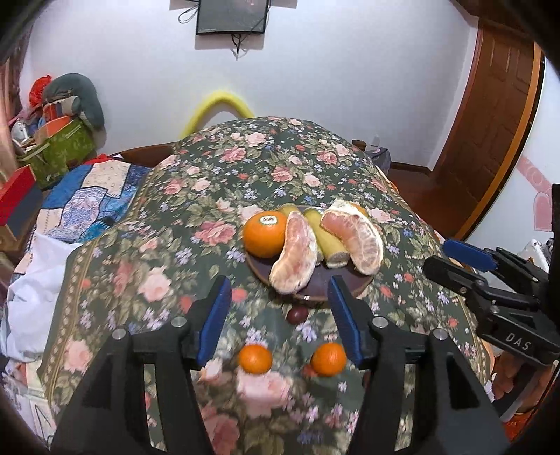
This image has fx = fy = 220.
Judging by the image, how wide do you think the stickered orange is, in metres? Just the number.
0.054
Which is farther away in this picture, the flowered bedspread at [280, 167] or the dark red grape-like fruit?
flowered bedspread
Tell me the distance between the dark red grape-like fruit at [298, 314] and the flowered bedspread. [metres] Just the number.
0.343
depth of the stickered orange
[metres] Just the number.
0.258
